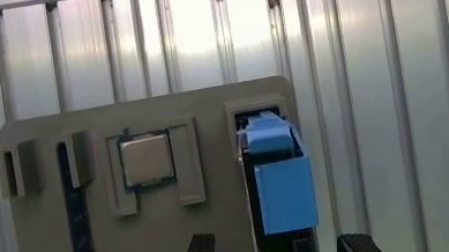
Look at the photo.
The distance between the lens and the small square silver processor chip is 0.310 meters.
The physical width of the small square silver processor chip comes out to 0.032 meters.
